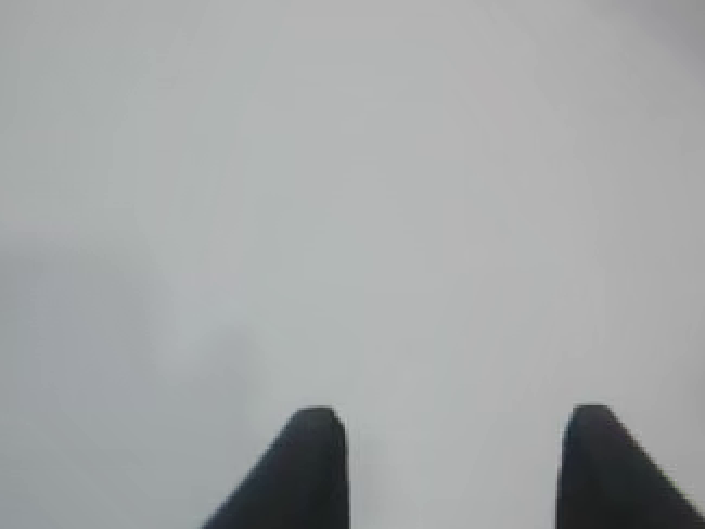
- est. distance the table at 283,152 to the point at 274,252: 0.055 meters
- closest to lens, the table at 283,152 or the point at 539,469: The point at 539,469
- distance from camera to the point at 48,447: 0.412 meters
